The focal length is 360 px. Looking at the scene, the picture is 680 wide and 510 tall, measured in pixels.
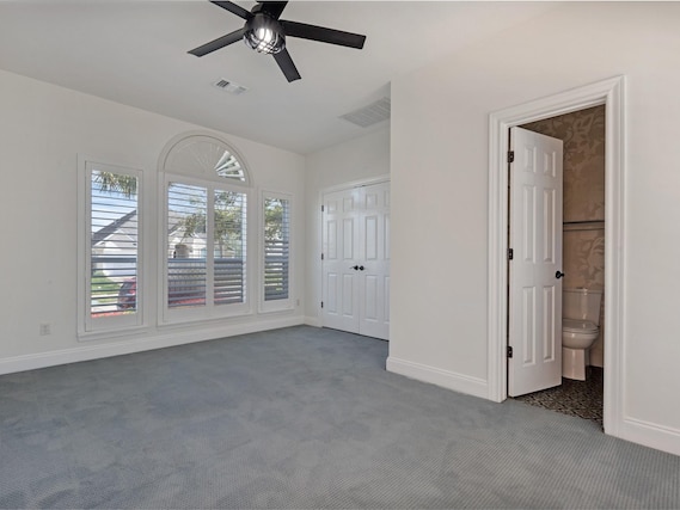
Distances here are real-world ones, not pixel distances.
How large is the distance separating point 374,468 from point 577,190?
3.17 m

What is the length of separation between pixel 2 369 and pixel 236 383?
2.18 meters

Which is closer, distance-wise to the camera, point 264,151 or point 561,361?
point 561,361

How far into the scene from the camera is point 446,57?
9.48ft

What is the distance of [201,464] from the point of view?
70.6 inches

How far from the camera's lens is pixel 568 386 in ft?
9.51

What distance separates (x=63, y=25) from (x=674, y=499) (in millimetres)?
4455

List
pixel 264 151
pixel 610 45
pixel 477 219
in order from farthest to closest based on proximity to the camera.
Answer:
pixel 264 151 > pixel 477 219 > pixel 610 45

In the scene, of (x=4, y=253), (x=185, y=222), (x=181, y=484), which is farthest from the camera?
(x=185, y=222)

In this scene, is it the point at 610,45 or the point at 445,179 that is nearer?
the point at 610,45

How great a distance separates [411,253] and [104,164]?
332 cm

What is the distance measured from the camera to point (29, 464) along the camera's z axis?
1.79 m

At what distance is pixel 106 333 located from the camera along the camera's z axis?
3820mm

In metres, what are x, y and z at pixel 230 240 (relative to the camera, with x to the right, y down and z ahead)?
(-1.46, -0.19, 4.81)

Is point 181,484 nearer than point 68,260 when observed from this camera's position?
Yes

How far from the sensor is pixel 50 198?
3.52 meters

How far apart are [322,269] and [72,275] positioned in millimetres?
3048

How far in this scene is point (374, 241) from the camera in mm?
4781

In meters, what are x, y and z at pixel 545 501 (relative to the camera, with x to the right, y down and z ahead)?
(0.86, 1.03, 1.51)

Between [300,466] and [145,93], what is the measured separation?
12.2 ft

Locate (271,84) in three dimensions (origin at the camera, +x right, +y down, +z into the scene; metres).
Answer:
(-0.64, -1.62, 3.42)

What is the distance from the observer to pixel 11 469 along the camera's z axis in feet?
5.72

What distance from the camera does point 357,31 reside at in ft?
8.50
